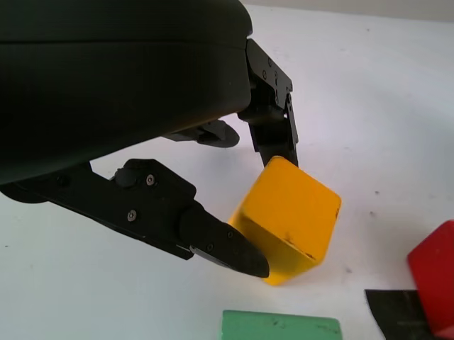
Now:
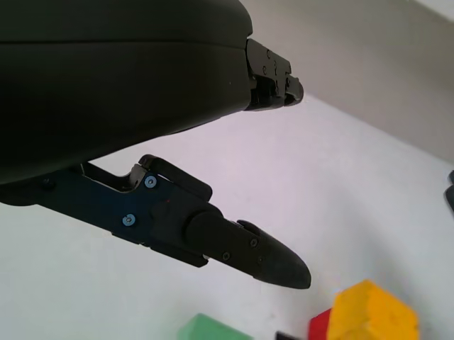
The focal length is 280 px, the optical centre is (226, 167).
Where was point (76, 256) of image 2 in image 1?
[30, 289]
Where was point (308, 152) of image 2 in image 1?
[318, 59]
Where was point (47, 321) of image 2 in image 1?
out of view
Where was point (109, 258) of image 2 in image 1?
[86, 275]
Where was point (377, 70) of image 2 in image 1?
out of view
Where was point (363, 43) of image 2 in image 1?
out of view
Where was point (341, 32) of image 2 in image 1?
out of view
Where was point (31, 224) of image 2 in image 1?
out of view
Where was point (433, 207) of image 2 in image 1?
out of view
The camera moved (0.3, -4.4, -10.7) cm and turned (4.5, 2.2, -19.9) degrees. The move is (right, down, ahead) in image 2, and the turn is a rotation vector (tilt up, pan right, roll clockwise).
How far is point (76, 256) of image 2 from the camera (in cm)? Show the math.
Match in image 1: (30, 289)
Lens distortion: small
Without the rotation = (30, 289) rotated by (-4.5, -2.2, 19.9) degrees = (-28, 238)
Shift in x = -28 - 76 = -104 px
Pixels from centre = -28 - 226 = -254 px
Depth = (focal length · move right - pixels from centre · move ahead) / shift = (280 · 0.3 - (-254) · (-10.7)) / (-104) = (84 - 2717.8) / (-104) = -2633.8 / (-104) = 25.3 cm
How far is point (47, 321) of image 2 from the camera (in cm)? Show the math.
Match in image 1: out of view, so can't triangulate
Estimated depth ≈ 21.5 cm
